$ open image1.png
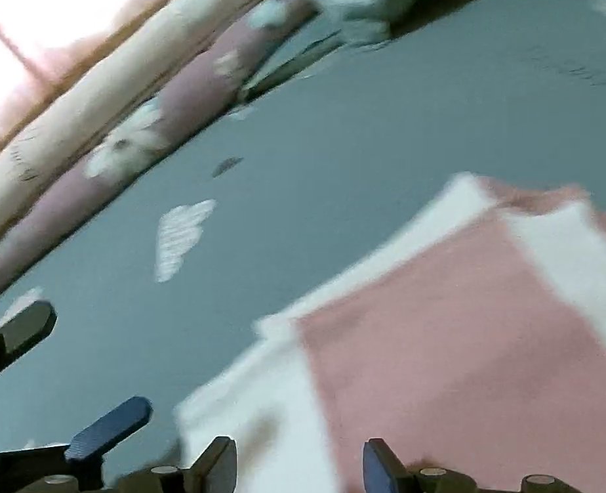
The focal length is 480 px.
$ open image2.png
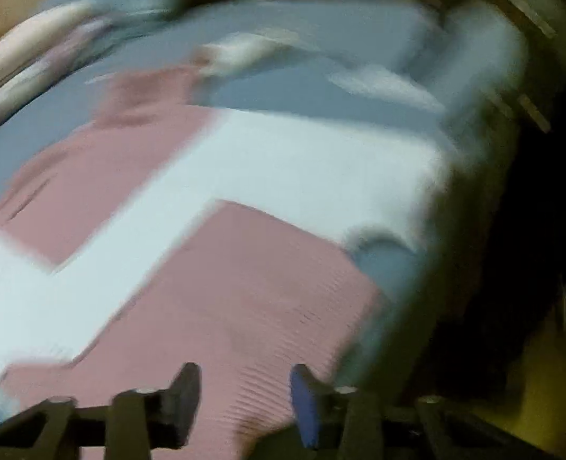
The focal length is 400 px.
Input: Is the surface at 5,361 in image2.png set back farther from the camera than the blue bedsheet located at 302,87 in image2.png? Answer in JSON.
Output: {"estimate": false}
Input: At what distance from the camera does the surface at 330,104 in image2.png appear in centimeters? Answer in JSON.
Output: {"estimate_cm": 45.2}
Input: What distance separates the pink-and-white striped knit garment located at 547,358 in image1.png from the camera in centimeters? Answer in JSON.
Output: {"estimate_cm": 16.2}
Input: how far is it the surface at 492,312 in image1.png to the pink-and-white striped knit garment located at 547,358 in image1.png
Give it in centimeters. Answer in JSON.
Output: {"estimate_cm": 3.4}
